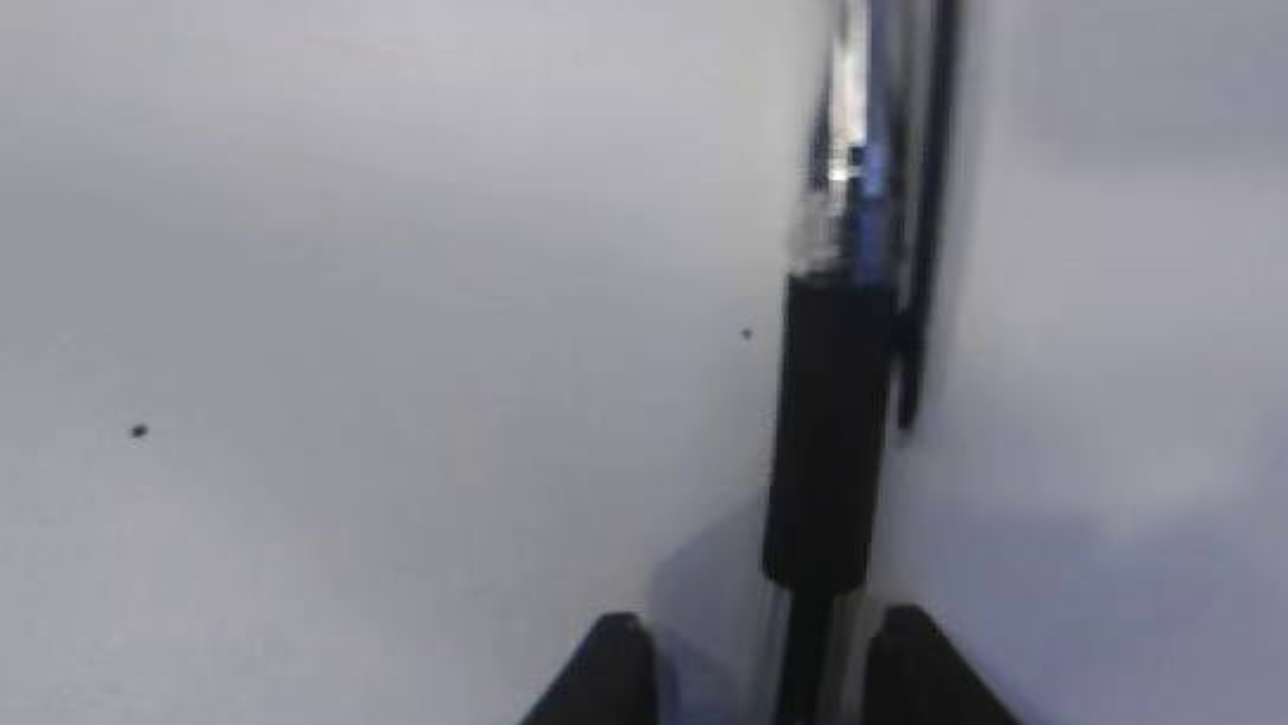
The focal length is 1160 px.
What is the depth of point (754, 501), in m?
0.122
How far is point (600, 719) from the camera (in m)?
0.094
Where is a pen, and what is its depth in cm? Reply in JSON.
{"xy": [877, 169], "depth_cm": 11.0}
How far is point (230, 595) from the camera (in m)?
0.131
